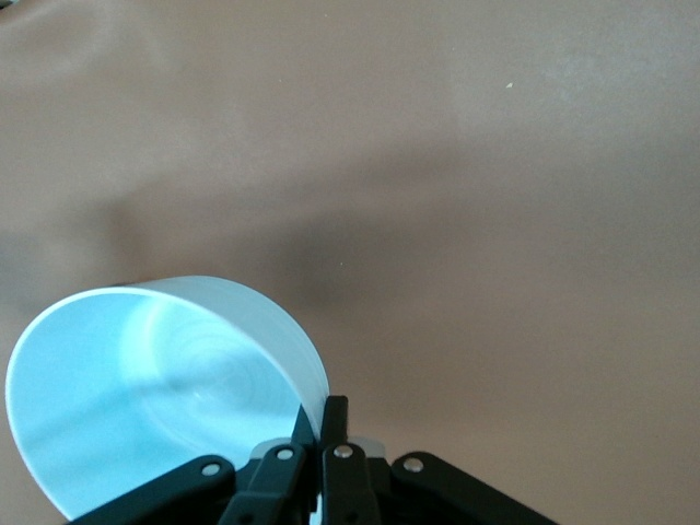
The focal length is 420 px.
Which one is farther, camera-wise: the spot at (585,195) or the blue bowl at (143,406)?
(1) the spot at (585,195)
(2) the blue bowl at (143,406)
1
what depth is the spot at (508,188) at
(1) 37.1 centimeters
(2) 24.7 centimeters
1
Guess how far the spot at (23,201) is from the lens.
(1) 55.2 centimeters
(2) 93.5 centimeters
1
Depth estimate for the spot at (60,36), please.
(1) 86.2 centimeters
(2) 46.1 centimeters
2
What distance is there between the spot at (585,195) and the blue bowl at (143,406)?
(1) 35.5 centimeters
(2) 65.2 centimeters
(3) 119.8 centimeters
1
